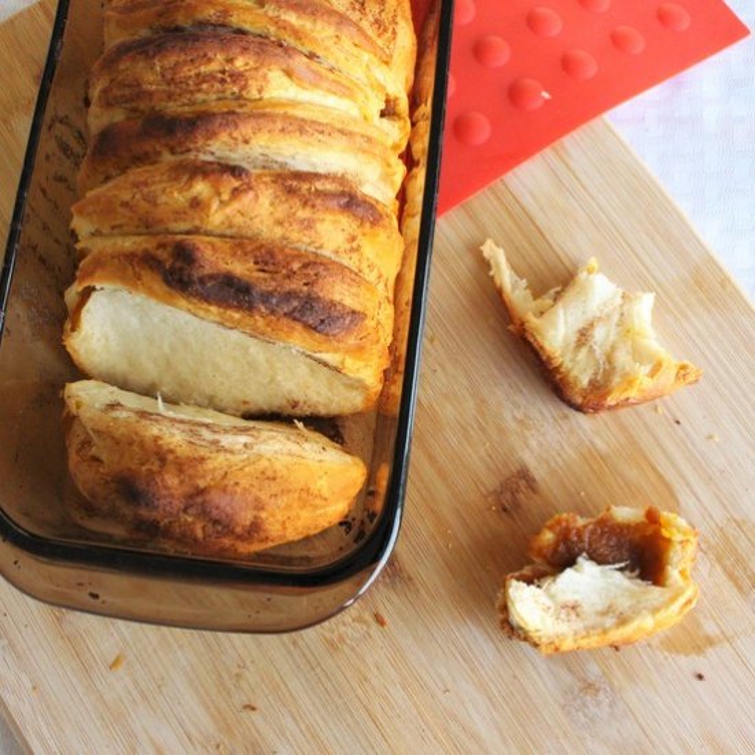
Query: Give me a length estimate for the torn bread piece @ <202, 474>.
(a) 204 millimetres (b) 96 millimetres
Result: (b) 96 millimetres
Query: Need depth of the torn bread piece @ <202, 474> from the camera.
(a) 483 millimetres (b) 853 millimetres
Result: (a) 483 millimetres
